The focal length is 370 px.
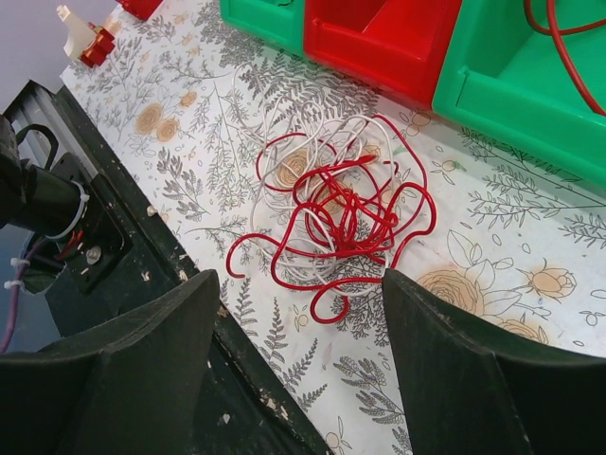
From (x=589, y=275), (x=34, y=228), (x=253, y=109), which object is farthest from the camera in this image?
(x=34, y=228)

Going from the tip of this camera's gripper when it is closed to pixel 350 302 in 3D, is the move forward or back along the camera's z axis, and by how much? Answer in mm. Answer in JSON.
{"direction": "forward", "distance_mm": 91}

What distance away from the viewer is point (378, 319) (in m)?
0.23

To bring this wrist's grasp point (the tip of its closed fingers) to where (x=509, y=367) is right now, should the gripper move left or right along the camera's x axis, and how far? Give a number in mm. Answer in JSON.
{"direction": "right", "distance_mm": 34}

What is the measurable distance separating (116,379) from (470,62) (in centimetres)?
22.1

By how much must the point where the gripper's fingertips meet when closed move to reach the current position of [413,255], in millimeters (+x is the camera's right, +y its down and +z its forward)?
(70, -4, 83)

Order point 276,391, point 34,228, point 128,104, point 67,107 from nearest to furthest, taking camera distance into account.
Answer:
1. point 276,391
2. point 34,228
3. point 128,104
4. point 67,107

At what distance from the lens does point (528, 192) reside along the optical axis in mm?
215

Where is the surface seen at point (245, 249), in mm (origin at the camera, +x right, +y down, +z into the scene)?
(-45, 14, 291)

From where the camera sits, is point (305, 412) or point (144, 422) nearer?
point (144, 422)

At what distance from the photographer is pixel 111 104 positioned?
0.46m

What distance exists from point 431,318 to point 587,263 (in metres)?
0.15

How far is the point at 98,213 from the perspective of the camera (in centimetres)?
38.5

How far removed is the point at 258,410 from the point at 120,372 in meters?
0.20

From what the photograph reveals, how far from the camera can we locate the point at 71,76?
533mm

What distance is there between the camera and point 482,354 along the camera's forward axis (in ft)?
0.23

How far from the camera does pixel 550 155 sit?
187 millimetres

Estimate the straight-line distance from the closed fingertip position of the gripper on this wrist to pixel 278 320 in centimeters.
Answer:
11.8

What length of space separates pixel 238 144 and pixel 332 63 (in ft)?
0.36

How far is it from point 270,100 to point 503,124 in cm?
20.2

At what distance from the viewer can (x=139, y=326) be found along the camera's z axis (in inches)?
3.42

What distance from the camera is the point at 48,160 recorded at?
467 millimetres

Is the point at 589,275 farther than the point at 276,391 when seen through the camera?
No

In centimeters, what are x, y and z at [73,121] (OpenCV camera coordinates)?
(-31.5, -15.0, 50.4)

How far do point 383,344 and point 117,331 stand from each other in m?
0.17

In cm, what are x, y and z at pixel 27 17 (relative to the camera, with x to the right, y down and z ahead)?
(-39.7, -30.9, 53.2)

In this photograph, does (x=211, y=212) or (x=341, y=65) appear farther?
(x=211, y=212)
